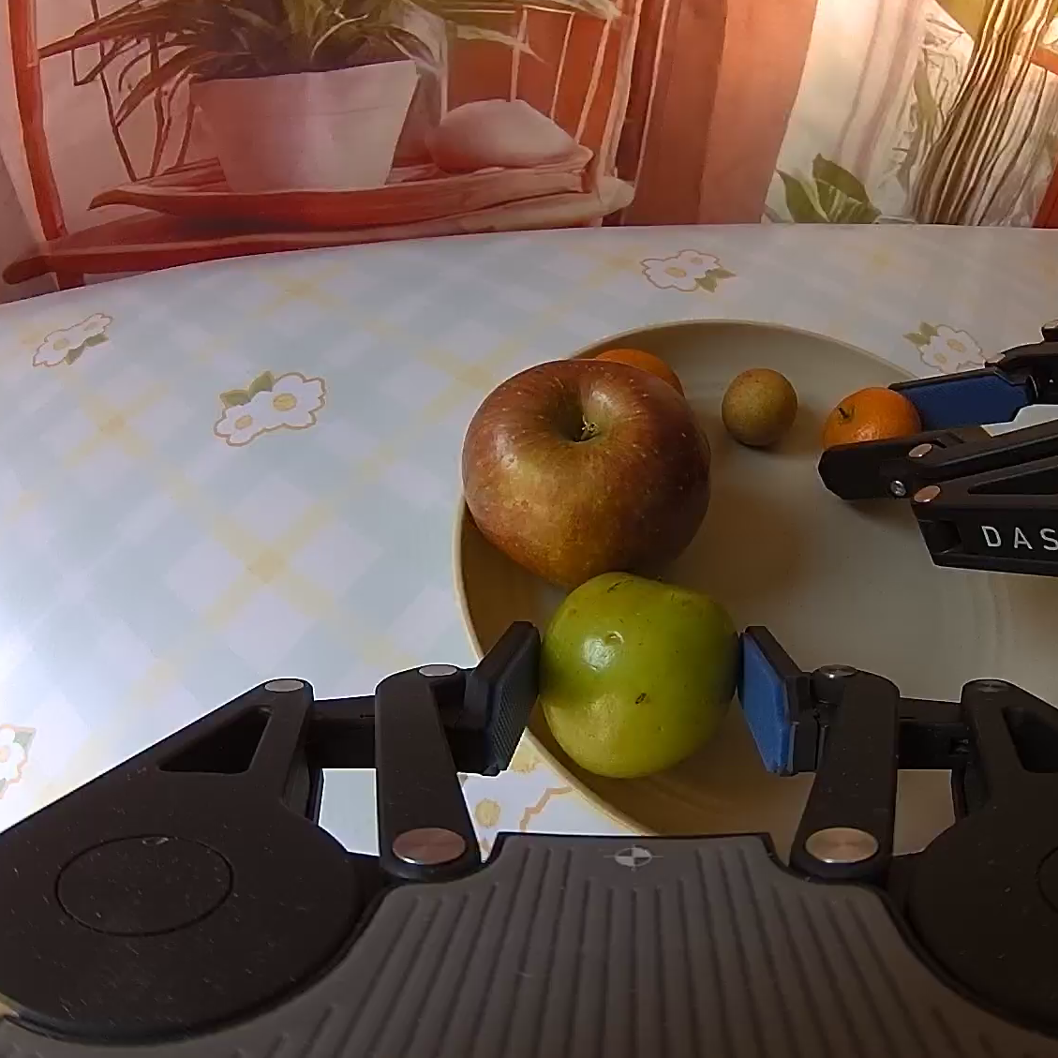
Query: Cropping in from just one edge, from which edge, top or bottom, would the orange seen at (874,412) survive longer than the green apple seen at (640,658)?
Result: bottom
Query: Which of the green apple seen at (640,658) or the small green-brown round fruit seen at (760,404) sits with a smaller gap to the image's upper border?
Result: the small green-brown round fruit
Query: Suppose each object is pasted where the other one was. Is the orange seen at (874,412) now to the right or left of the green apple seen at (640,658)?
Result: left
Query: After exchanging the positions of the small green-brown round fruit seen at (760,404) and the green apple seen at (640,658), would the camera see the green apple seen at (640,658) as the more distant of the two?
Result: yes
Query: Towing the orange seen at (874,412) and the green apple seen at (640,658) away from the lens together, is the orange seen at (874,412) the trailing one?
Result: no
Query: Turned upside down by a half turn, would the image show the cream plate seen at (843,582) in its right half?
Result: no
